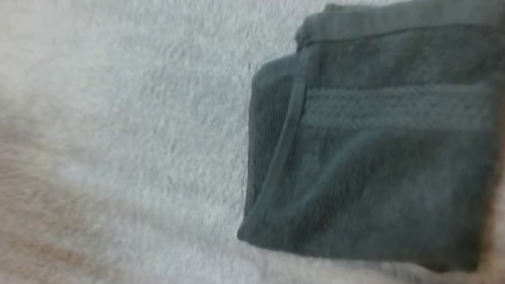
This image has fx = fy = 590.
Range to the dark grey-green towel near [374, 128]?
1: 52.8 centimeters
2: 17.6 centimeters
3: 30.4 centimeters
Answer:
3
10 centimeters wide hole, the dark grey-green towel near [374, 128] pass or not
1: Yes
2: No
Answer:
2
